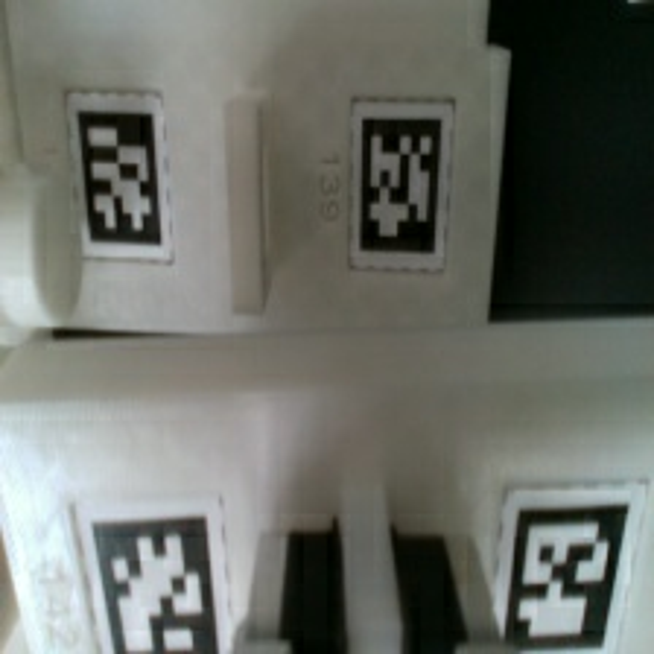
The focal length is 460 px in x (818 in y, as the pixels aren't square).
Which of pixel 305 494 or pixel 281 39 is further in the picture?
pixel 281 39

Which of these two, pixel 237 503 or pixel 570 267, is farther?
pixel 570 267

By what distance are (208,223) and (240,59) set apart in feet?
0.084

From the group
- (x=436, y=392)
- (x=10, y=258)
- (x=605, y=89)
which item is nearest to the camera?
(x=436, y=392)

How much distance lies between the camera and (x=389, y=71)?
11.4 cm

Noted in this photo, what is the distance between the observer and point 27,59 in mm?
117

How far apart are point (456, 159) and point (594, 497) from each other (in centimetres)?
5.8

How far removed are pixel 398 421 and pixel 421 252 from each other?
5.5cm

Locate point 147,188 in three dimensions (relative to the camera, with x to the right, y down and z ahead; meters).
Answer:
(-0.049, -0.020, 0.123)

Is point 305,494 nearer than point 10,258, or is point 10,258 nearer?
point 305,494

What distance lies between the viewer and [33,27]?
11.6 cm

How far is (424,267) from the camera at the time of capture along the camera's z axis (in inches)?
4.83

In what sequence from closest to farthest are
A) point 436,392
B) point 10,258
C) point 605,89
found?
point 436,392 → point 10,258 → point 605,89

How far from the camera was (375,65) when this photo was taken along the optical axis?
0.373 feet

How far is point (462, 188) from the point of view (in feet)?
0.387

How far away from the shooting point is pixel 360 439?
7.3 cm

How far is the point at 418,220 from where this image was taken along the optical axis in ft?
0.395

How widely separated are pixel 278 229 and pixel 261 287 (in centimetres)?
1.6

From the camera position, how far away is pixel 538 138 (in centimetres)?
12.7

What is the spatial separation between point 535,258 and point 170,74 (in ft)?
0.343

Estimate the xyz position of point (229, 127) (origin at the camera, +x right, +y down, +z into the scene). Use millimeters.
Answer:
(-23, -25, 103)

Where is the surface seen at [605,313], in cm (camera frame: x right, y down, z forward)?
(8.0, -0.1, 13.6)

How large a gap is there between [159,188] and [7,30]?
0.042 metres
